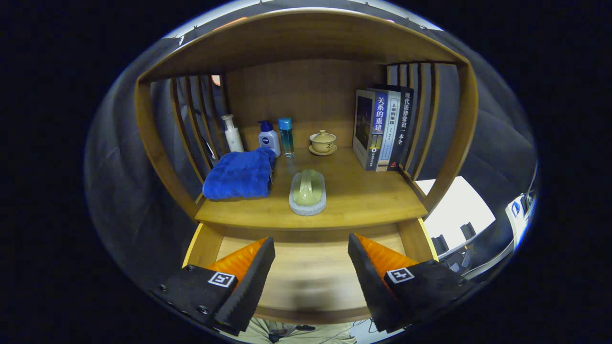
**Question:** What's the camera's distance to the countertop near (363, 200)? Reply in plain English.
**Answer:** That's 30.4 cm.

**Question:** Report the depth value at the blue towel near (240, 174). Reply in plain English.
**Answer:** Maybe 30.9 cm.

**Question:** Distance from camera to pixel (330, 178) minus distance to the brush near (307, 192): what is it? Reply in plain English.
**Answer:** My estimate is 10.2 cm.

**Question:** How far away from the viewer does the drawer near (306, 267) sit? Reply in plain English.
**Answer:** It's about 29.4 cm away.

